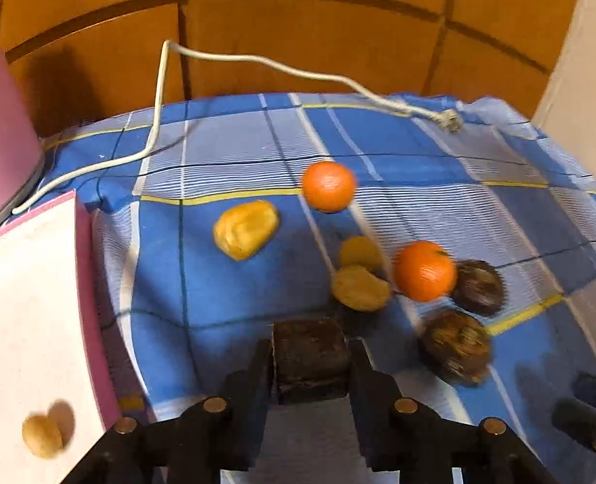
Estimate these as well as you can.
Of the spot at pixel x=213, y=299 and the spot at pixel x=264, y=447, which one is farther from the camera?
the spot at pixel x=213, y=299
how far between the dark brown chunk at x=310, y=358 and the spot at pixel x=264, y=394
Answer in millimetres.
23 mm
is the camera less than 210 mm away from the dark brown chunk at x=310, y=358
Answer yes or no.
yes
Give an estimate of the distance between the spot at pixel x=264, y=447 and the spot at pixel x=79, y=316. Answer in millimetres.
109 mm
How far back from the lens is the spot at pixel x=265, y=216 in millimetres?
187 mm
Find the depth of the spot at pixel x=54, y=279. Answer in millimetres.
157 mm
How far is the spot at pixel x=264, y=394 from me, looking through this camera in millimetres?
86 mm
